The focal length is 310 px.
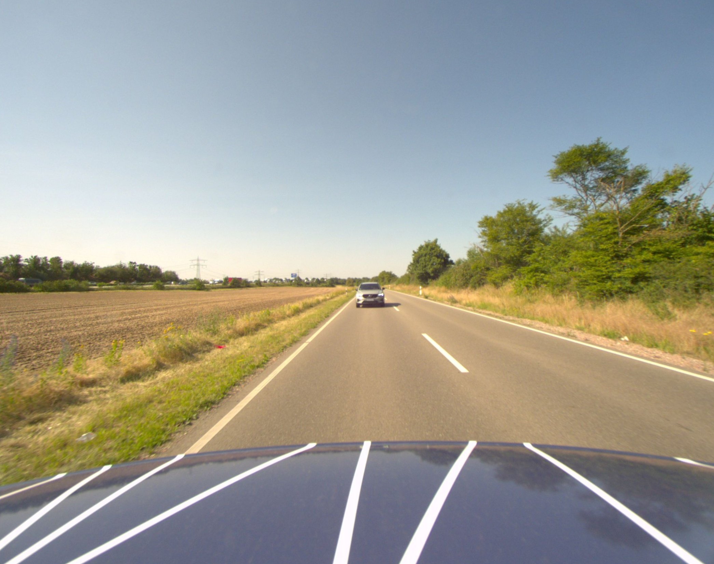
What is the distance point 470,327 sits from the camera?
10.7 meters

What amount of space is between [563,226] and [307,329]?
16.6 meters

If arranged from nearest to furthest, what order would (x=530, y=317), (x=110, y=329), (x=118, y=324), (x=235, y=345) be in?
(x=235, y=345) < (x=530, y=317) < (x=110, y=329) < (x=118, y=324)

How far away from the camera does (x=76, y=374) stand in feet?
18.2

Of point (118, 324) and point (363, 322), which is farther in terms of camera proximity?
point (118, 324)

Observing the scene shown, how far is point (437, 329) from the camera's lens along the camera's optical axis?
10655 millimetres

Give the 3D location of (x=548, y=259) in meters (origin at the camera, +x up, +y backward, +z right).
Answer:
(1.21, -16.91, 10.69)

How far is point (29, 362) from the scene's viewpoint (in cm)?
861

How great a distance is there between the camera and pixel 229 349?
867 centimetres

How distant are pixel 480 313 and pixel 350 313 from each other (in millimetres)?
6868

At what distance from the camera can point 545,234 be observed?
1875 cm

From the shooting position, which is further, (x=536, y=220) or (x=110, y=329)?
(x=536, y=220)

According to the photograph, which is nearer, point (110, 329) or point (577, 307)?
point (577, 307)

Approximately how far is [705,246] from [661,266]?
3.74ft

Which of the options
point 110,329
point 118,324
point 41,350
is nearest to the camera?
point 41,350

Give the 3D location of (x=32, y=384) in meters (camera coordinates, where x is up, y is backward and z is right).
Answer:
(-1.69, -5.32, -5.34)

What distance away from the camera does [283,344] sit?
9.05 meters

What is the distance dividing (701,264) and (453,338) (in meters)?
7.88

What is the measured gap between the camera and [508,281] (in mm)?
20912

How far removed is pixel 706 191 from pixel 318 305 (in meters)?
20.7

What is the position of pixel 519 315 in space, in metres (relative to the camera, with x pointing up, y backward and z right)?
(-1.38, -12.54, 6.71)

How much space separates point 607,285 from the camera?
1215 cm

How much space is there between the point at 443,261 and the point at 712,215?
3520 cm
